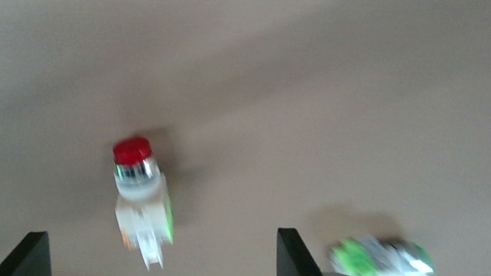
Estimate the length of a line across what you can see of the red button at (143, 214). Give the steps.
Physical size ≈ 8.4 cm
Edges: (134, 137), (150, 264)
Size in the image = √((150 − 134)² + (264 − 137)²) = 128 px
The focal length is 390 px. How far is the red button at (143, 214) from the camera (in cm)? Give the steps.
Depth = focal length × physical size ÷ size in the image = 390 × 8.4 ÷ 128 = 25.6 cm
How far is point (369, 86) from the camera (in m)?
0.25
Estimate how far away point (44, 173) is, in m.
0.26
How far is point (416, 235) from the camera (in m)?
0.30
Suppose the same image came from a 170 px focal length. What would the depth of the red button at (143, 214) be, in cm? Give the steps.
Depth = focal length × physical size ÷ size in the image = 170 × 8.4 ÷ 128 = 11.2 cm
